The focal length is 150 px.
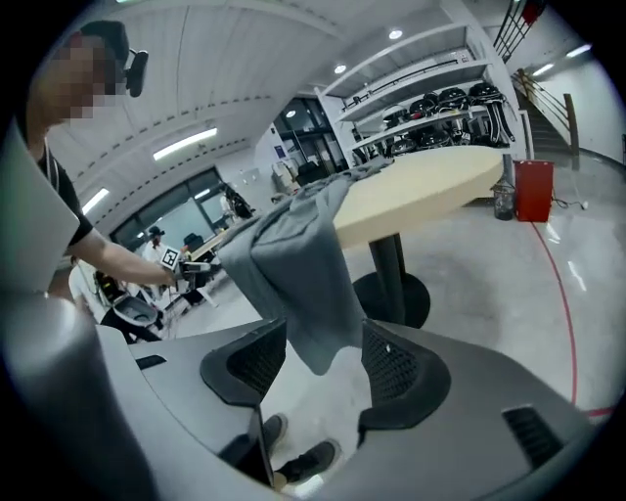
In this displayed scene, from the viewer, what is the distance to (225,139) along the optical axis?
113.14 inches

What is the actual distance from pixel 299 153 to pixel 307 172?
3.822m

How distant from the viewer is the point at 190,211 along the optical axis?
3.205m

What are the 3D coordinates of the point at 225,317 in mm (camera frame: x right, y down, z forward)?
(-1142, 827, 1530)

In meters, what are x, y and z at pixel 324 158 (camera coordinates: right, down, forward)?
(0.209, -4.021, 5.900)

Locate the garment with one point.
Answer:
(294,254)

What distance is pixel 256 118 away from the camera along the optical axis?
262.5cm

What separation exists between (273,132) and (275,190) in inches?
83.18

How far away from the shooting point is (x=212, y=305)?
1.665 m

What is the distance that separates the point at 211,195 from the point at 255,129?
2168 millimetres

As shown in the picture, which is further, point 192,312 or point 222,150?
point 222,150

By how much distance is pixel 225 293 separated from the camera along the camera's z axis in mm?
2075

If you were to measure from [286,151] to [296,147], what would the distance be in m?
0.857

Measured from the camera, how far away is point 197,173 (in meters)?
3.135

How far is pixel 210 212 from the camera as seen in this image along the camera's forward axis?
11.630ft

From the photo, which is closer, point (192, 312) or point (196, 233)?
point (192, 312)

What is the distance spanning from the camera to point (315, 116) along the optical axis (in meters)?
5.395

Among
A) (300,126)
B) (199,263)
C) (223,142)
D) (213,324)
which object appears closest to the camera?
(199,263)
